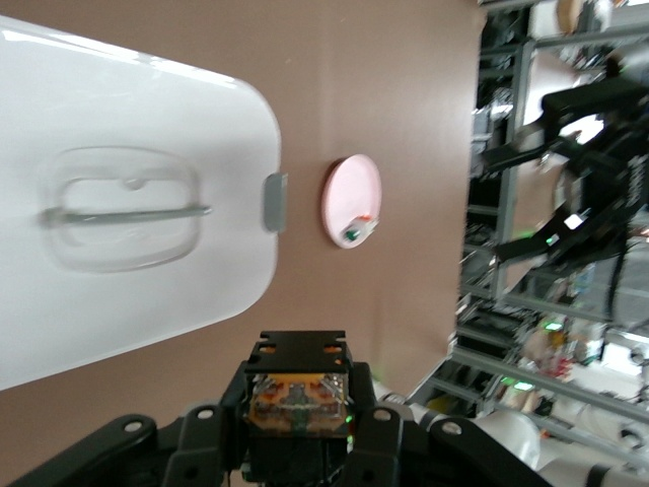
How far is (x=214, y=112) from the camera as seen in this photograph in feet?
1.155

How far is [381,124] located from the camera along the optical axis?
2.774 ft

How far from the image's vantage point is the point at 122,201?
0.302 metres

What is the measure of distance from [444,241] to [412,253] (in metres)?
0.227

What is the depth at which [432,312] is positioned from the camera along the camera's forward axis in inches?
49.65

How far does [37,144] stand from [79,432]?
1.189 ft

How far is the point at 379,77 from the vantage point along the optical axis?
2.665ft

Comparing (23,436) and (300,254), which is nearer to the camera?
(23,436)

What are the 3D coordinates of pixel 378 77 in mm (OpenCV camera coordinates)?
(105, -352, 809)

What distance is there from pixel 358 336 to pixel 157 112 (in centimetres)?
71.8

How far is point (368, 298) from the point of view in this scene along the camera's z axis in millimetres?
928

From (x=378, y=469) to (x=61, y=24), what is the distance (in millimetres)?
475

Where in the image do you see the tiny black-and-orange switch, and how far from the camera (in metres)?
(353, 233), 0.798 metres

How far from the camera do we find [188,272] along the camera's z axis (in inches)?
14.15

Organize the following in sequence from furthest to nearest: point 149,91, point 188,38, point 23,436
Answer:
1. point 188,38
2. point 23,436
3. point 149,91

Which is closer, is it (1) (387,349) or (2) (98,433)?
(2) (98,433)

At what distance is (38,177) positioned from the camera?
0.839ft

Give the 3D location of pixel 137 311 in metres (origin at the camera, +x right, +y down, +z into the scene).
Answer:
(-0.159, 0.054, 0.327)
